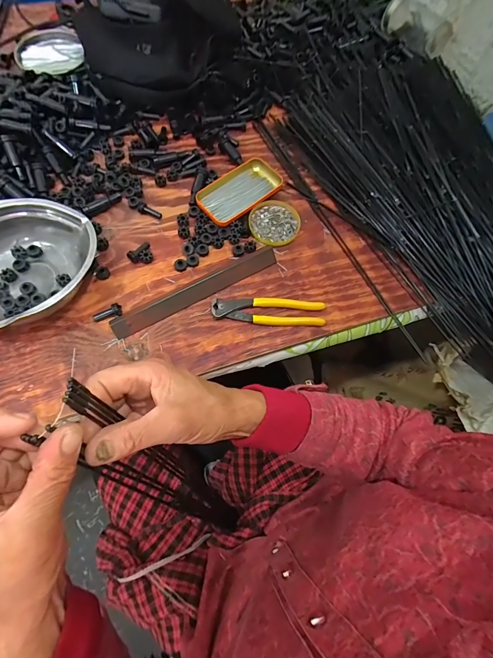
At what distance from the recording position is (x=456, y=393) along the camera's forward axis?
2.005ft

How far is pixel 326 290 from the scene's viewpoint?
0.530 metres

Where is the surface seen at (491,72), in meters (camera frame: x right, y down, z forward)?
(0.465, -0.486, 0.642)

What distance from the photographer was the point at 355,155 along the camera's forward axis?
23.68 inches

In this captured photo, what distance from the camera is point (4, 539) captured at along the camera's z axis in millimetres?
182

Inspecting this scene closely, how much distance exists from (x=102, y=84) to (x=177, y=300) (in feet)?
1.436

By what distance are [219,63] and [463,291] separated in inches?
23.01

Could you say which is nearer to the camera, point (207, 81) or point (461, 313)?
point (461, 313)

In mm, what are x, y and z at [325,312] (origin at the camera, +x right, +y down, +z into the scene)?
(120, -26, 517)

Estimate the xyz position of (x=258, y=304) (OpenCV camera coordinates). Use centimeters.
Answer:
(1.9, -3.6, 50.5)

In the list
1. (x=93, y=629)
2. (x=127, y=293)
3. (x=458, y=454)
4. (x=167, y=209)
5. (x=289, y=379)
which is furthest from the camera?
(x=289, y=379)

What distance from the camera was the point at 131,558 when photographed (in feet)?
1.537

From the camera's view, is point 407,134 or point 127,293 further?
point 407,134

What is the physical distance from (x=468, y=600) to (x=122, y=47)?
82.9 cm

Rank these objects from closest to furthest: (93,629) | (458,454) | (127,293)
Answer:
(93,629), (458,454), (127,293)

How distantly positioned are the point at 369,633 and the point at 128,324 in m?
0.411

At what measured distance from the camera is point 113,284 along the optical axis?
0.507 meters

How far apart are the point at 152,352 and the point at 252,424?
0.765 ft

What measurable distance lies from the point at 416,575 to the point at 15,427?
0.253 meters

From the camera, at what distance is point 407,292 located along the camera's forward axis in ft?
1.775

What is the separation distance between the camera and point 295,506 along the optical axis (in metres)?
0.500

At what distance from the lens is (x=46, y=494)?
7.49 inches

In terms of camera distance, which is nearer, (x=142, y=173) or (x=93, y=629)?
(x=93, y=629)
